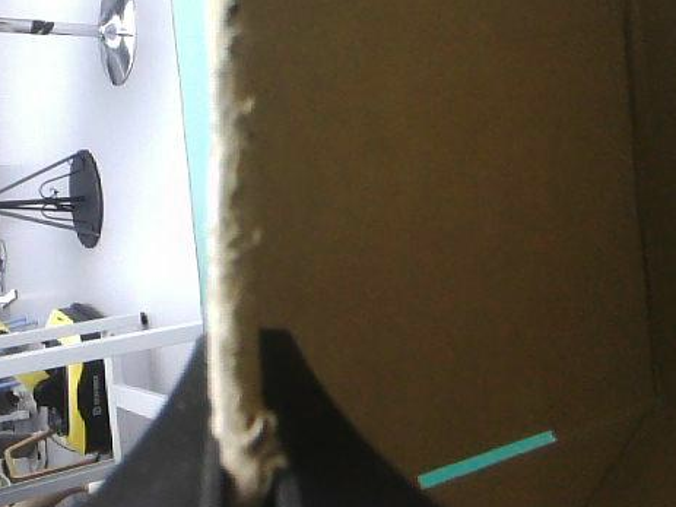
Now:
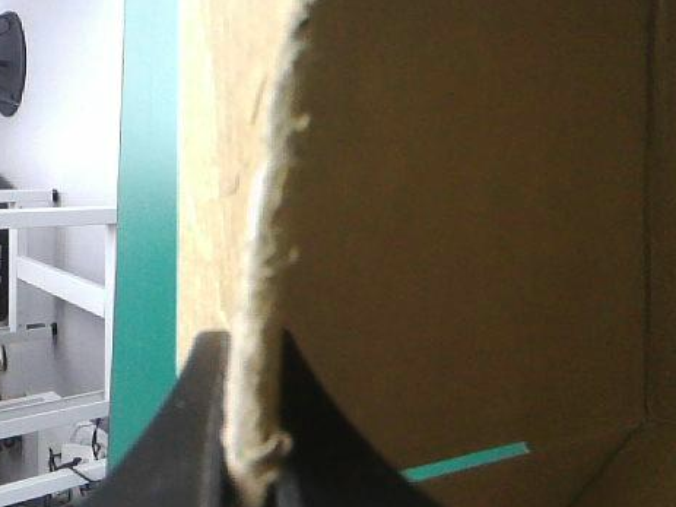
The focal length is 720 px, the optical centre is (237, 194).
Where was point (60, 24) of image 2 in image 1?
[129, 154]
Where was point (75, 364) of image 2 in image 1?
hidden
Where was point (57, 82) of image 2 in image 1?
[132, 208]
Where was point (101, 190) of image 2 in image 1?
[187, 308]
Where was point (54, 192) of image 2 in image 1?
[142, 315]
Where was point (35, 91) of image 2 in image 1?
[113, 220]
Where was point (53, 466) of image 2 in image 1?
out of view
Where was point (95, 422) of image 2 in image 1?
out of view
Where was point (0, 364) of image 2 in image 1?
hidden
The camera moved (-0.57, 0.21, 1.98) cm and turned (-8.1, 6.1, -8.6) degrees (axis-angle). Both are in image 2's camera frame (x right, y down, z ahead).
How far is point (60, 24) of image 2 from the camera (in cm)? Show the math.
In image 1: (129, 154)
Lens distortion: small
Corrected for the turn = (129, 154) rotated by (8.1, -6.1, 8.6) degrees = (62, 26)
Disparity in x = 62 - 60 = 2 px, too small to triangulate
Depth by eye: about 282.4 cm
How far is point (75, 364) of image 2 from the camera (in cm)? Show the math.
In image 1: hidden, so can't triangulate
Depth by eye: about 264.7 cm
